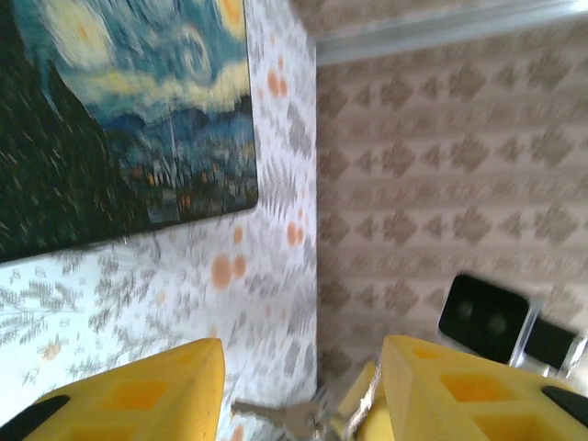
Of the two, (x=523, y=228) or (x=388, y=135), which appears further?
(x=388, y=135)

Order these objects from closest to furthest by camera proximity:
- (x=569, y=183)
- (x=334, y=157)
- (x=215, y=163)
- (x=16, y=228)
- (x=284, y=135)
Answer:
(x=16, y=228), (x=215, y=163), (x=284, y=135), (x=569, y=183), (x=334, y=157)

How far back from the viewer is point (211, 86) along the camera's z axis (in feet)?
0.778

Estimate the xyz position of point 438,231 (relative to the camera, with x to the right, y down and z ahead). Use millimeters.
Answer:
(278, 21, 702)

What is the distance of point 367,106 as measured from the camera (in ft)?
2.515

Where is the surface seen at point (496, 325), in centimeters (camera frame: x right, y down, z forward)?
(10.4, 5.4, 18.4)

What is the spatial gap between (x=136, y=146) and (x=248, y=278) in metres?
0.303

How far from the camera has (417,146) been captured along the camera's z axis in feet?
2.382

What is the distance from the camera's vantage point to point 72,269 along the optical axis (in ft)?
0.762

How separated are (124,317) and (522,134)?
2.345ft

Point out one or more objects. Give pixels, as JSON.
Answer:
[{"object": "key", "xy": [277, 418]}]

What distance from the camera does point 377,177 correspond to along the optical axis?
751 mm

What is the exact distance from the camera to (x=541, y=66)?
0.656m

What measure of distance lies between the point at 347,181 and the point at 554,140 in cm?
38.6

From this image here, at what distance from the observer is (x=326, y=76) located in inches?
31.67

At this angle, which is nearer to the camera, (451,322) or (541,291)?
(451,322)

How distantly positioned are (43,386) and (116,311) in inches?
2.46

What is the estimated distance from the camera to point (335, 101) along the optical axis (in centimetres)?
79.3
